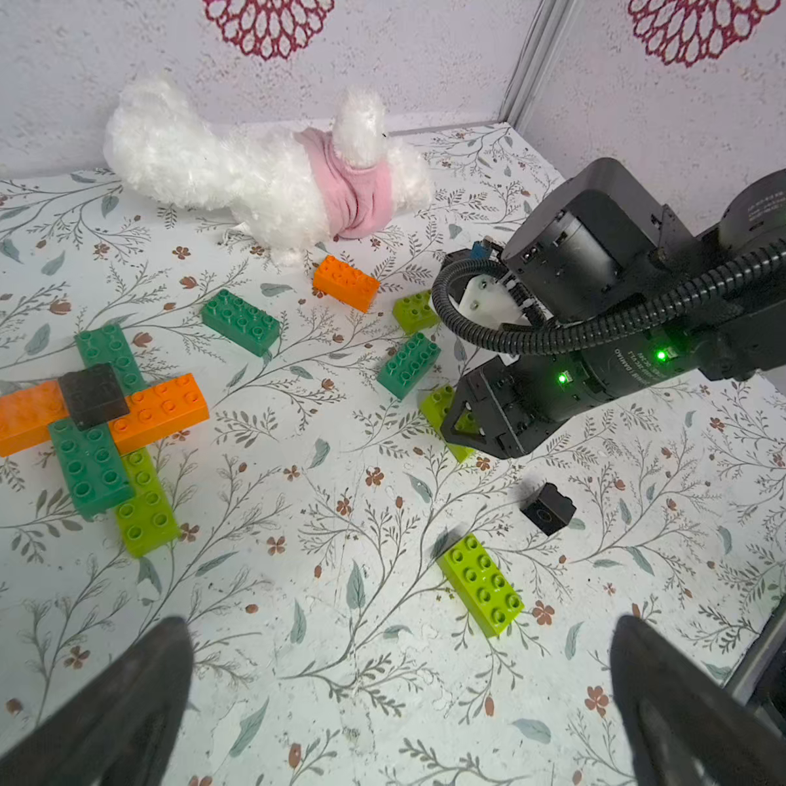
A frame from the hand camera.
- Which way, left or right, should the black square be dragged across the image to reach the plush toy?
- left
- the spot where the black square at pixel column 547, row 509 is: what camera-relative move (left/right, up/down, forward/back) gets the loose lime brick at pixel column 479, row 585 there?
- 6.5 centimetres to the right, 4.3 centimetres up, 4.2 centimetres forward
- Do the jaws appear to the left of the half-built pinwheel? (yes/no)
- no
